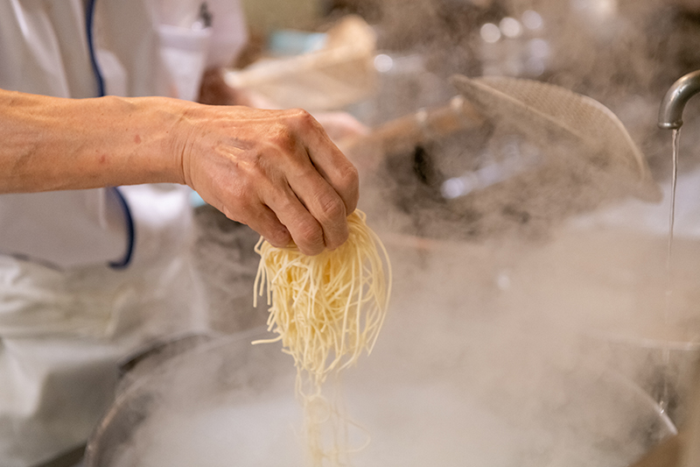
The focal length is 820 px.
Q1. Estimate the bundle of noodles at column 325, row 317's real width, not how big it looks in the image.
A1. 4.7 inches

Q2. Range to the metal strainer at column 563, row 126?
A2. 27.6 inches

Q3. Camera distance of the bundle of noodles at column 325, row 317?
A3. 29.2 inches

